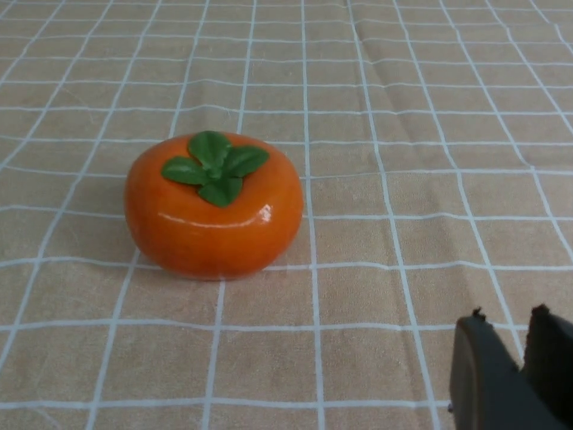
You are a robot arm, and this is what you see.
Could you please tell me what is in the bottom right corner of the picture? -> It is a dark part of what looks like the gripper.
From the viewpoint of this shot, is the orange persimmon at (212, 206) under 10 centimeters away? Yes or no? -> No
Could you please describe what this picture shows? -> The picture shows a shiny orange persimmon with green leaves on a beige cloth with a white grid pattern, with part of a dark gripper at the edge.
Give the range difference of the surface at (379, 97) relative to the surface at (444, 298). [centimetres] Answer in a sentence. -> Along the viewing axis, the surface at (379, 97) lies beyond the surface at (444, 298) by 15.0 centimeters.
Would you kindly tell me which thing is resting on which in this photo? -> The persimmon is resting on the beige checked cloth.
Is the surface at (554, 241) located more distant from the camera compared to the surface at (150, 87)? Yes or no? -> No
